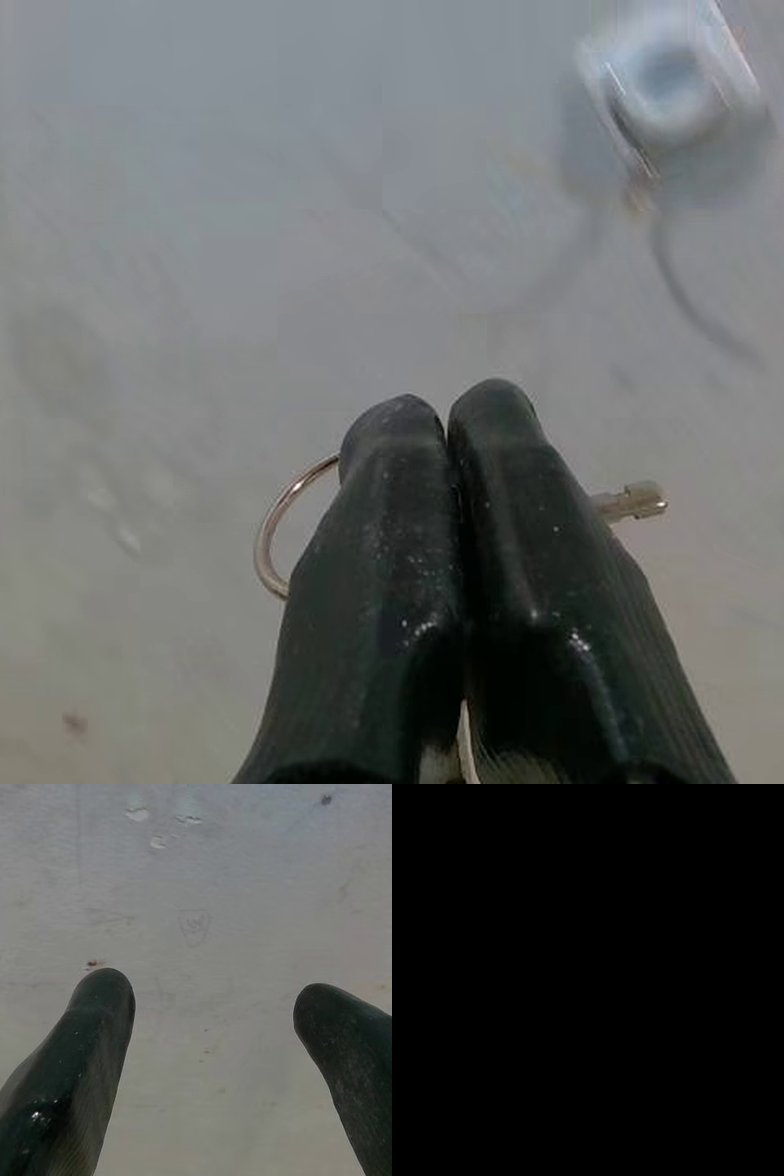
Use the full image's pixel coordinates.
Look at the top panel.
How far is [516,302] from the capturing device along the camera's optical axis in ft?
0.76

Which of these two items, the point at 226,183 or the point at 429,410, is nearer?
the point at 429,410

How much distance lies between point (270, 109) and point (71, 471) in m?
0.19

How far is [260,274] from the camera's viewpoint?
254 mm

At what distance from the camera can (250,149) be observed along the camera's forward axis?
0.24 m

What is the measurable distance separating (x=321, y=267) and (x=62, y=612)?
23.0 cm

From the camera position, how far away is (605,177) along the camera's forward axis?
21.1cm

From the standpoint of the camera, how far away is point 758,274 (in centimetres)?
20.6

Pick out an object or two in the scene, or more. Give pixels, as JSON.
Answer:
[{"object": "key ring", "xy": [279, 524]}]

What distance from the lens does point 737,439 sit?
222 mm

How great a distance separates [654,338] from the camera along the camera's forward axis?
0.725ft

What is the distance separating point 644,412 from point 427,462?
17.7 cm

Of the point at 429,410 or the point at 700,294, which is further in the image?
the point at 700,294

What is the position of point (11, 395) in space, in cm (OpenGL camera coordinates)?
(-17.9, -0.2, -30.9)

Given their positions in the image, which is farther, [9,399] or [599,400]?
[9,399]

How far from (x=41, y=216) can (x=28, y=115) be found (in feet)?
0.13

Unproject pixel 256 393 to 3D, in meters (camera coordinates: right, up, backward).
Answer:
(-0.055, 0.000, -0.268)

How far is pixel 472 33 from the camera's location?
0.21 meters
